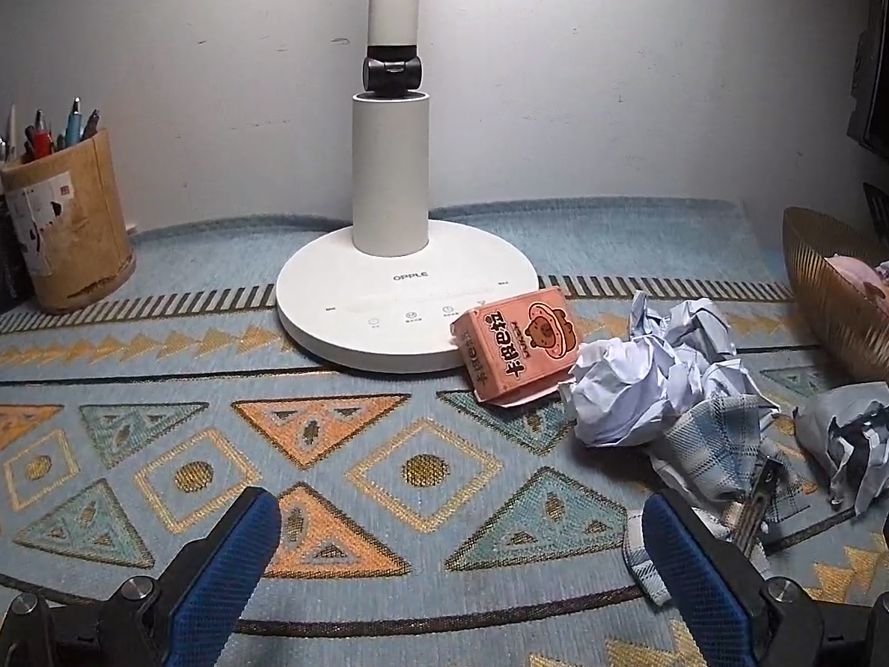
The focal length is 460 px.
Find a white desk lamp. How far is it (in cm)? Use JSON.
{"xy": [373, 296], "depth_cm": 24.8}
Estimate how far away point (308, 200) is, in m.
0.333
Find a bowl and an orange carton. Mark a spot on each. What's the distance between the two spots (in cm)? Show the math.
Bowl: at (851, 330), depth: about 19.1 cm
Orange carton: at (518, 343), depth: about 20.6 cm
Offset across the image: about 19.8 cm
Depth offset = 20.6 - 19.1 = 1.5 cm
Total distance = sqrt(offset across the image^2 + depth offset^2) = sqrt(19.8^2 + 1.5^2) = 19.9 cm
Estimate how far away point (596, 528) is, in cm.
16.4
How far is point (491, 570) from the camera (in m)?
0.150
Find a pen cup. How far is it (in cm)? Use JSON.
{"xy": [90, 228], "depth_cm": 23.8}
